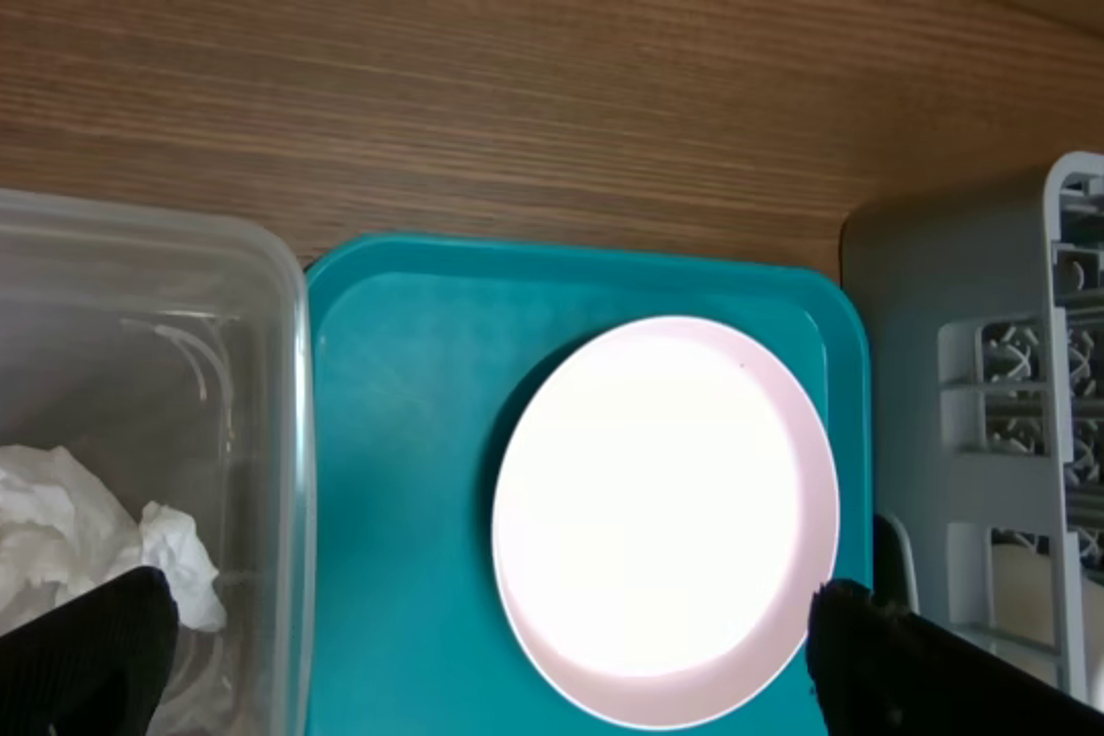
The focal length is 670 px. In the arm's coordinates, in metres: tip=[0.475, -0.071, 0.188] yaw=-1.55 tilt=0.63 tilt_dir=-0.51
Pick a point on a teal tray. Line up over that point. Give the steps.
Teal tray: at (448, 317)
Where the gripper would land: (332, 483)
Error right in the image ≈ 0.049 m
Error up in the image ≈ 0.072 m
Image right, in the arm's axes = (cos(yaw), sin(yaw)) = (cos(-1.55), sin(-1.55)) = (0.021, -1.000)
Image up, in the arm's axes = (-sin(yaw), cos(yaw)) = (1.000, 0.021)
Move = error right × image right + error up × image up = 0.049 × (0.021, -1.000) + 0.072 × (1.000, 0.021) = (0.073, -0.047) m
Goal = tip + move = (0.475, -0.071) + (0.073, -0.047) = (0.548, -0.118) m
Distance to move = √(0.073² + (-0.047)²) = 0.087 m
Lined up already (within 0.02 m)? 0.087 ≥ 0.02, so no
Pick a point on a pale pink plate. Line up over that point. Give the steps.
Pale pink plate: at (667, 501)
Where the gripper would land: (332, 483)
Error right in the image ≈ 0.160 m
Error up in the image ≈ -0.012 m
Image right, in the arm's axes = (cos(yaw), sin(yaw)) = (cos(-1.55), sin(-1.55)) = (0.021, -1.000)
Image up, in the arm's axes = (-sin(yaw), cos(yaw)) = (1.000, 0.021)
Move = error right × image right + error up × image up = 0.160 × (0.021, -1.000) + (-0.012) × (1.000, 0.021) = (-0.009, -0.160) m
Goal = tip + move = (0.475, -0.071) + (-0.009, -0.160) = (0.466, -0.231) m
Distance to move = √((-0.009)² + (-0.160)²) = 0.160 m
Lined up already (within 0.02 m)? 0.160 ≥ 0.02, so no
